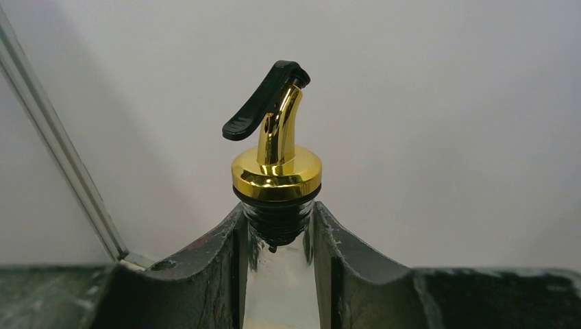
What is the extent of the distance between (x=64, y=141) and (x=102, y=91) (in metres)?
0.171

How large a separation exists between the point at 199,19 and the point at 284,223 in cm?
31.9

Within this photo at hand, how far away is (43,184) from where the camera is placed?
0.548m

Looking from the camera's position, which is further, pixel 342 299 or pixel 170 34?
pixel 170 34

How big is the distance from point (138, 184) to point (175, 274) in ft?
1.846

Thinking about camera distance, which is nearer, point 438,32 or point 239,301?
point 239,301

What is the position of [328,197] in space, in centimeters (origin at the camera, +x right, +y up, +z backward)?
(5.1, -4.1, -40.3)

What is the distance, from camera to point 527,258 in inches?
13.32

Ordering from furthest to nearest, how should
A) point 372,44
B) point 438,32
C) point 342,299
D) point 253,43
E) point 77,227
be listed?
point 77,227
point 253,43
point 372,44
point 438,32
point 342,299

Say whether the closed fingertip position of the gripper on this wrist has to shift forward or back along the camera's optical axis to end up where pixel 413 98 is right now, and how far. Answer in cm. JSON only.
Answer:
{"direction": "forward", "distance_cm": 15.2}

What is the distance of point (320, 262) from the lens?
0.118m

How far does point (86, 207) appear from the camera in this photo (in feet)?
2.042

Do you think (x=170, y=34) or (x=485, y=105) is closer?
(x=485, y=105)

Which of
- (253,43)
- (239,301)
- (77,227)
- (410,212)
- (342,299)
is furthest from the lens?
(77,227)

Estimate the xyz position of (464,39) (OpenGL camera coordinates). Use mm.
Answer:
(155, 114, -262)

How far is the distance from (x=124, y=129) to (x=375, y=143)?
15.88 inches

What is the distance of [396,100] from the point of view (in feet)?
1.012

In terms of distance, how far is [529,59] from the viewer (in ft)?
0.824

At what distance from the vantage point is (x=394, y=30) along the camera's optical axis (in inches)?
11.01

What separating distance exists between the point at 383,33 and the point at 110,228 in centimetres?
68.9

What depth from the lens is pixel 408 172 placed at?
1.119 feet

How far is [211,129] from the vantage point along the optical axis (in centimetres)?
41.9

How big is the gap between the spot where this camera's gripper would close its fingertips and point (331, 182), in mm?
247

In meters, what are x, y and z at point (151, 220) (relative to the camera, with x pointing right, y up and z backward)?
(-0.288, -0.111, -0.607)

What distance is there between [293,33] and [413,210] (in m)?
0.251

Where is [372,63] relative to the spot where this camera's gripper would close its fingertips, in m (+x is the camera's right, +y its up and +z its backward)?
(0.087, 0.125, -0.151)

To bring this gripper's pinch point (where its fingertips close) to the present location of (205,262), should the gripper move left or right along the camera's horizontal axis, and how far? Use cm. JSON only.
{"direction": "left", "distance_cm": 1.8}
